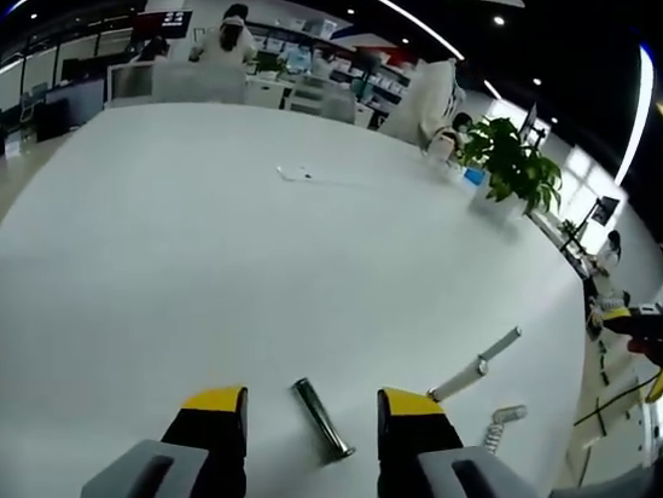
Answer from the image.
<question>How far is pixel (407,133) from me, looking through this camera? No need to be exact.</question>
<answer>About 54 inches.</answer>
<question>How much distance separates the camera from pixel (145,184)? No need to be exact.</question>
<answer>About 10 inches.</answer>
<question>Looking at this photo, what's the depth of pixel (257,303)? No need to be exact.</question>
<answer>About 8 inches.</answer>
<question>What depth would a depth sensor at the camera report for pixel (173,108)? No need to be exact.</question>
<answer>About 23 inches.</answer>
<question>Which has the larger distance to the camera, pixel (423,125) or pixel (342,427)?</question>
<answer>Pixel (423,125).</answer>
